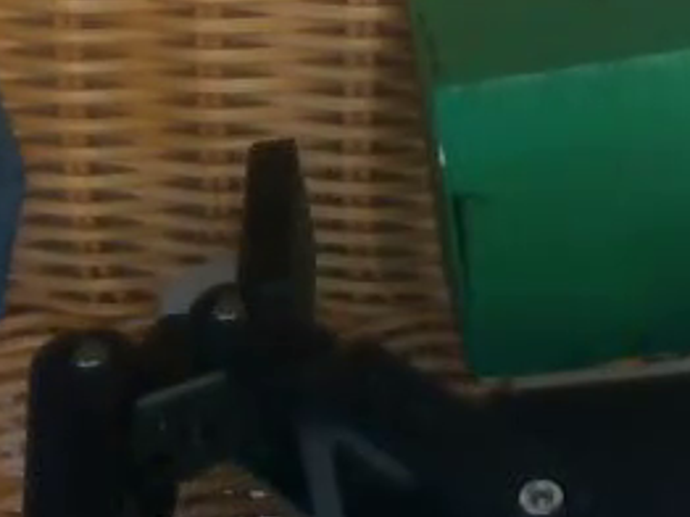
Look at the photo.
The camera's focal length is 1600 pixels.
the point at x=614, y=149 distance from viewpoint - 23.9 centimeters
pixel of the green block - x=596, y=141
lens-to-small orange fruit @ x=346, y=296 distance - not visible
